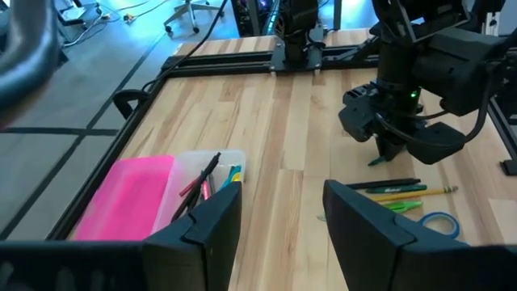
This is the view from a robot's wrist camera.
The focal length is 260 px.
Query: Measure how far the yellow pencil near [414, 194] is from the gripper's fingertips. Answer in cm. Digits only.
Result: 36.6
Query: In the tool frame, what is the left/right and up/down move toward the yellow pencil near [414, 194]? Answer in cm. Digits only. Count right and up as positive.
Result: [22.3, -14.6]
